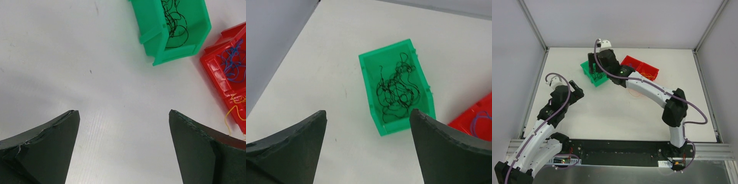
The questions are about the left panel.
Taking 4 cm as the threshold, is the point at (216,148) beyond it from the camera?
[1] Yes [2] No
1
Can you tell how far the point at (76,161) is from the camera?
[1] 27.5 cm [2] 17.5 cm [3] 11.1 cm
1
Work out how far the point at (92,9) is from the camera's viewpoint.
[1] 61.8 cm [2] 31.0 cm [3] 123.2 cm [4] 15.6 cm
2
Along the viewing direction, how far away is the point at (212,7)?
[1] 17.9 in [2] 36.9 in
1
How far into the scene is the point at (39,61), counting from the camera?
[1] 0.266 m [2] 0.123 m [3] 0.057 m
1
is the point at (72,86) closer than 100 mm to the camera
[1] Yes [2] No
2
